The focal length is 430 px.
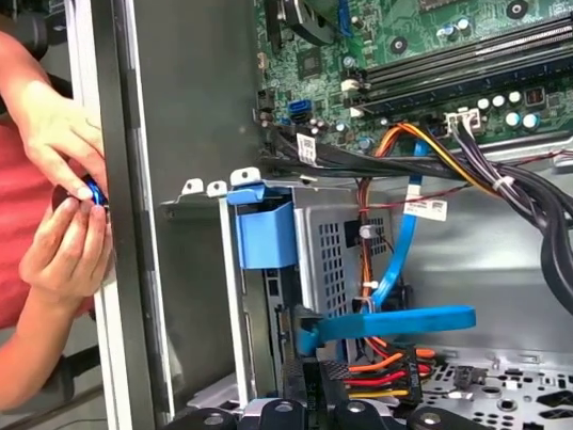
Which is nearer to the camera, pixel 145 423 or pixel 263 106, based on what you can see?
pixel 145 423

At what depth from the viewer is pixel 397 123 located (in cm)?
27.7

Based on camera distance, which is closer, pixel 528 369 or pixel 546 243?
pixel 546 243

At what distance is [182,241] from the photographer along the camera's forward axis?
0.849 feet

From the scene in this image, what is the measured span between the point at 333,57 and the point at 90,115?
30.0cm

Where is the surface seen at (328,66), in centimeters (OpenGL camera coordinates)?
(3.3, 11.6, -33.2)

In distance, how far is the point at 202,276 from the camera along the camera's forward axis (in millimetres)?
276

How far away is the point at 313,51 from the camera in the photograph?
0.337 metres

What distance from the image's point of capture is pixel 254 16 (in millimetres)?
369

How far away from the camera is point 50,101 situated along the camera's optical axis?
0.487 m

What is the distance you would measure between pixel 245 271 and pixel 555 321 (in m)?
0.210

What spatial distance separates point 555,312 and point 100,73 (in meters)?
0.313

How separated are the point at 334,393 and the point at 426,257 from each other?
211 millimetres

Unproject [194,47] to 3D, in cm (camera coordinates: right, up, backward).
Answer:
(-6.1, 11.2, -28.3)

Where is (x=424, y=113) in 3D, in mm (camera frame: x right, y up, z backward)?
(94, 69, -288)

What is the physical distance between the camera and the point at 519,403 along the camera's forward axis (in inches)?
9.10

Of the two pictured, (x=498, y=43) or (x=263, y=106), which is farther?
(x=263, y=106)

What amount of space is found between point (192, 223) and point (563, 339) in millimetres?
251

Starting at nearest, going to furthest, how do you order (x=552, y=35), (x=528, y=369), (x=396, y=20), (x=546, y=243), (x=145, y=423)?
(x=546, y=243) < (x=145, y=423) < (x=552, y=35) < (x=528, y=369) < (x=396, y=20)

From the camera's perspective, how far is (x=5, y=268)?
2.009 ft

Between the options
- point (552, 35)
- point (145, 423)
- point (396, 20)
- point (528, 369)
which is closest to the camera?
point (145, 423)

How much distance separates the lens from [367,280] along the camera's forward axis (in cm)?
25.9
